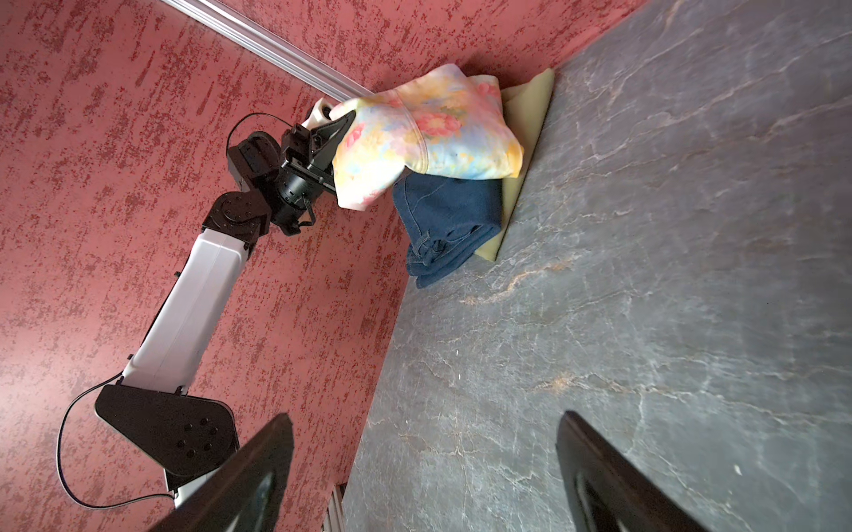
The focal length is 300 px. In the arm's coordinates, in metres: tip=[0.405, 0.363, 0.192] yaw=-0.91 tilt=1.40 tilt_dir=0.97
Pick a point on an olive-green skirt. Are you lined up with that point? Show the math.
Olive-green skirt: pixel (530, 107)
Spot straight below the gripper: (716, 485)
Error right in the image ≈ 0.026 m, after correcting for the viewing angle (in raw pixels, the point is left of the landing spot)
Error up in the image ≈ 0.360 m
Image right, in the arm's axes = (cos(yaw), sin(yaw)) = (cos(-0.91), sin(-0.91)) = (0.614, -0.790)
Image up, in the arm's axes = (-sin(yaw), cos(yaw)) = (0.790, 0.614)
Move = error right · image right + error up · image up = 0.026 · (0.614, -0.790) + 0.360 · (0.790, 0.614) = (0.300, 0.200) m
Target = tip + move = (0.405, 0.363) + (0.300, 0.200) = (0.705, 0.563) m
Distance to move = √(0.300² + 0.200²) = 0.361 m
Lined up (within 0.02 m)? 0.361 ≥ 0.02, so no
